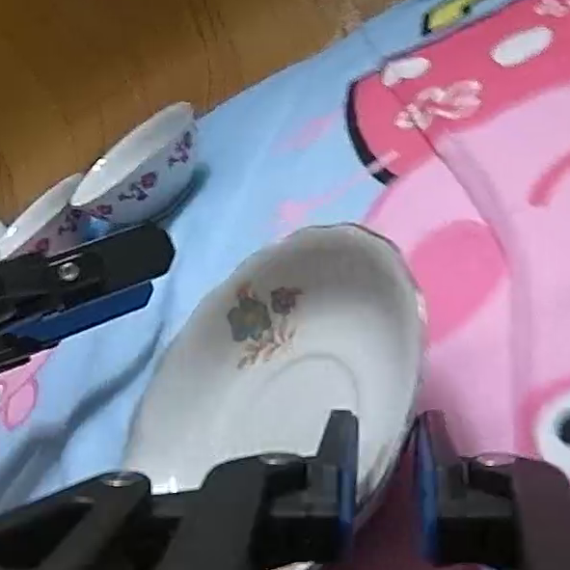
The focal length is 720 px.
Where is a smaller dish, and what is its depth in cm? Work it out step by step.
Location: (146, 171)
Endpoints: (99, 218), (195, 123)
Size in the image = sqrt((195 - 99)^2 + (218 - 123)^2) = 135 px
True size ≈ 7.3 cm
Depth = focal length * true size / size in the image = 720 * 7.3 / 135 = 38.9 cm
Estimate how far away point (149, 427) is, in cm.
17.4
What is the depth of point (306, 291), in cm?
17.6
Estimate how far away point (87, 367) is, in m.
0.309
